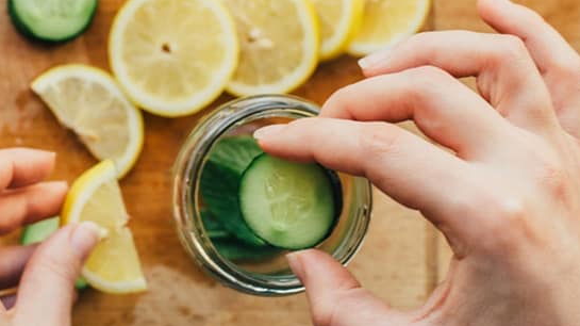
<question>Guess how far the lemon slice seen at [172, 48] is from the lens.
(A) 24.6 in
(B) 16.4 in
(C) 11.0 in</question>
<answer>A</answer>
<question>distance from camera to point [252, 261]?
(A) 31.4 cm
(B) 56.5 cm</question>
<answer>B</answer>
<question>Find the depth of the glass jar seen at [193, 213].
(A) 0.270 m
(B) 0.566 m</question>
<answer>B</answer>
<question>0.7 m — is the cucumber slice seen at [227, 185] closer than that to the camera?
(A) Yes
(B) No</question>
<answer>A</answer>
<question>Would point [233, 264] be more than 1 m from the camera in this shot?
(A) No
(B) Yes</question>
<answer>A</answer>
